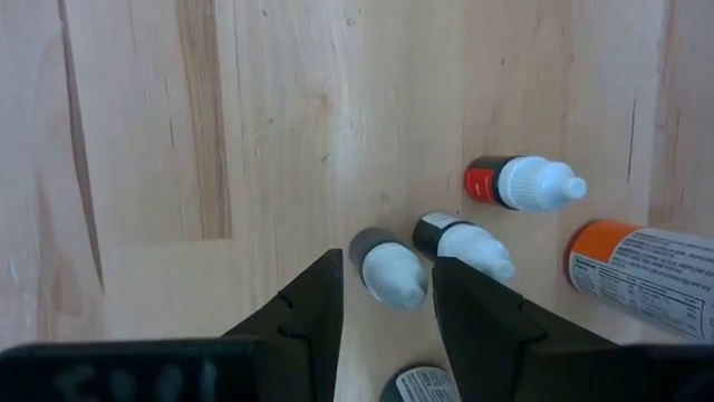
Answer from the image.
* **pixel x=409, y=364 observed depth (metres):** 0.148
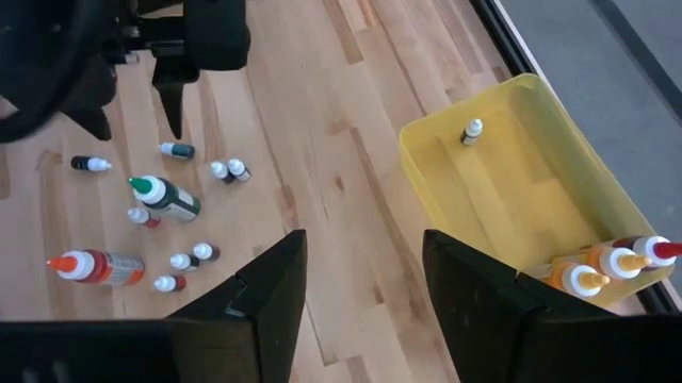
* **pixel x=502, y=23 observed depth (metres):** 0.491
